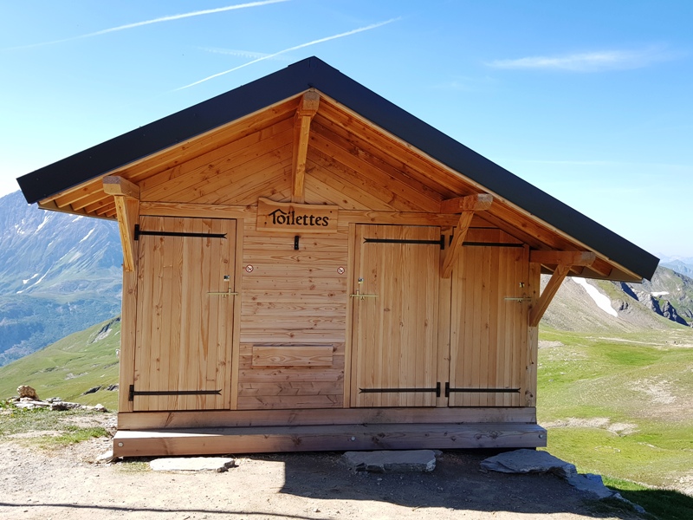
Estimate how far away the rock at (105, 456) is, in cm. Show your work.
Edges: (95, 462), (113, 452)
Actual size ≈ 23.5 cm
Size in the image = √((113 − 95)² + (462 − 452)²) = 21 px
Focal length ≈ 610 px
Depth = focal length × actual size / size in the image = 610 × 23.5 / 21 = 682.6 cm
